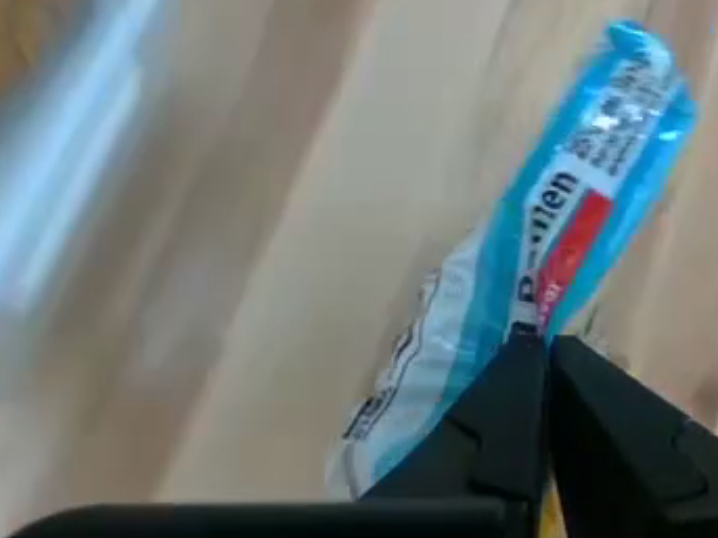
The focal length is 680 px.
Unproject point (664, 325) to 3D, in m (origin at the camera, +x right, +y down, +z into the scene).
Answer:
(0.112, 0.021, 0.235)

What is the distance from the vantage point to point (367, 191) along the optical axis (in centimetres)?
22.2

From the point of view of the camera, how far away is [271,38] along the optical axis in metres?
0.223

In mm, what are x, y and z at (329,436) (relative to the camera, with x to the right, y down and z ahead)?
(-8, 50, 209)

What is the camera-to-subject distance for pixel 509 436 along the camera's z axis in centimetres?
7.0

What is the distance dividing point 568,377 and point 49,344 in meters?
0.157

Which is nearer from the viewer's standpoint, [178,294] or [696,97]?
[178,294]

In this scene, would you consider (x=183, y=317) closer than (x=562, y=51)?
Yes

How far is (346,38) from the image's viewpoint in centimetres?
22.8

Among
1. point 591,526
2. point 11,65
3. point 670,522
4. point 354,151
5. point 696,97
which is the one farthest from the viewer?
point 696,97

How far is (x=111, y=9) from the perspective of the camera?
0.671 feet

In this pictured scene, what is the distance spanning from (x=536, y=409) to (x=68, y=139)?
165mm

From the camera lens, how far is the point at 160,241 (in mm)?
208

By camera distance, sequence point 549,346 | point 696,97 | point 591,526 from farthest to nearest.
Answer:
point 696,97, point 549,346, point 591,526

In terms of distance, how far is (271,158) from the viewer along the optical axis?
0.218 metres

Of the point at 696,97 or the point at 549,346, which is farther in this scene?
the point at 696,97

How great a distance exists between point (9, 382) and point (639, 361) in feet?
0.635

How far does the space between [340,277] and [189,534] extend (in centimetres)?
17.9

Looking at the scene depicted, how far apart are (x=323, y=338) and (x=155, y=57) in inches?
3.87

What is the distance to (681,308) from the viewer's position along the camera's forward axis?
0.238 meters

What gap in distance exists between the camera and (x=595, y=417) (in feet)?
0.242

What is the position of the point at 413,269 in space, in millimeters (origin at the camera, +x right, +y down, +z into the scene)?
(19, 0, 221)

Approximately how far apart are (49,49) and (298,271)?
0.089m
